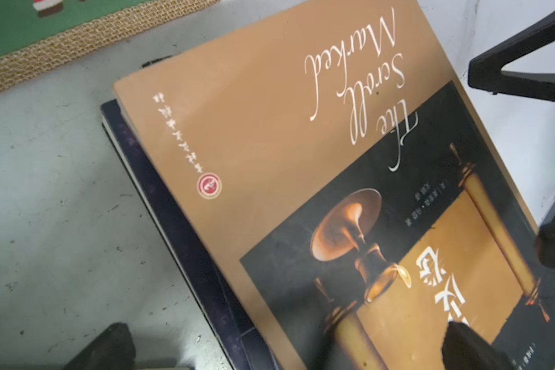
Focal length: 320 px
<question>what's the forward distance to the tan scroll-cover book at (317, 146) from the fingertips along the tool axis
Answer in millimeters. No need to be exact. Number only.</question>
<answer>50</answer>
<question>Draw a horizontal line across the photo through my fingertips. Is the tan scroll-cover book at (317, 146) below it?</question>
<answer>no</answer>
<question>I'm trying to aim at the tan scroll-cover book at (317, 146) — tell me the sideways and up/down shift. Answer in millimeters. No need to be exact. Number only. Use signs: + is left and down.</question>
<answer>-14, -35</answer>
